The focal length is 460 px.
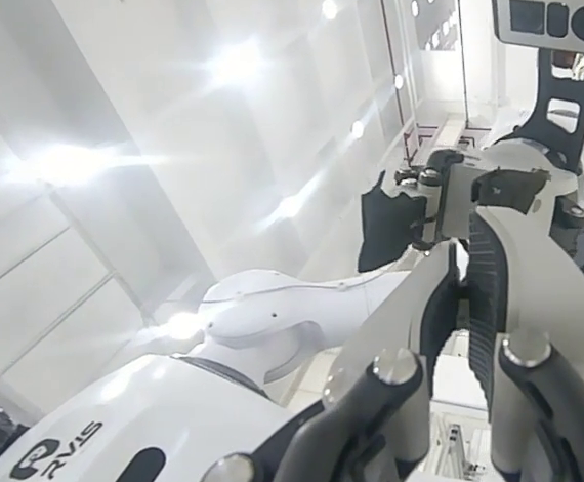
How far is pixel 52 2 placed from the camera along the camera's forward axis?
388.1 centimetres

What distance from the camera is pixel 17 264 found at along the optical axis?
13.771 feet

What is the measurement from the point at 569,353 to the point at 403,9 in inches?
270.81

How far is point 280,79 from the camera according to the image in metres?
5.134

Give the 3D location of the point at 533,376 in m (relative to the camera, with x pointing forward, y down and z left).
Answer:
(0.071, 0.024, -0.042)

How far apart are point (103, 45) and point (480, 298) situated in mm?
4450

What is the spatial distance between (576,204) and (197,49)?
475.6 centimetres

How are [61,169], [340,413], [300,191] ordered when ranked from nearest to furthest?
[340,413], [61,169], [300,191]

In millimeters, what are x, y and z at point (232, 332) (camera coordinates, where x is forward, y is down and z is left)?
(587, 107, 57)

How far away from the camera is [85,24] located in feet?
13.179

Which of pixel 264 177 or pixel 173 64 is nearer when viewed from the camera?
pixel 173 64

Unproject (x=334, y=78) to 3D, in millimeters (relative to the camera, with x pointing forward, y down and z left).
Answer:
(5699, -1968, -563)

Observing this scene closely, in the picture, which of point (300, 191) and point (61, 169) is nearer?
point (61, 169)

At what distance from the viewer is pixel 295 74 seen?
524.6 cm

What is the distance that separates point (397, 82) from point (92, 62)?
3.804 m

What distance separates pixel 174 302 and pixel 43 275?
1070 mm

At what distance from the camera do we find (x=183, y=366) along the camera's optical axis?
20.54 inches

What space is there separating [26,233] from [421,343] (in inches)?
176.12

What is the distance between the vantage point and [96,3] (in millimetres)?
4047

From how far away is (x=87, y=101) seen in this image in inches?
167.87

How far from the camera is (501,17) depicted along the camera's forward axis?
7.25 inches

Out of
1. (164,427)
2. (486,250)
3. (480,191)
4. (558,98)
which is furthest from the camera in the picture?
(164,427)

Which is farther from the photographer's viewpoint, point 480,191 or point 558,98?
point 558,98
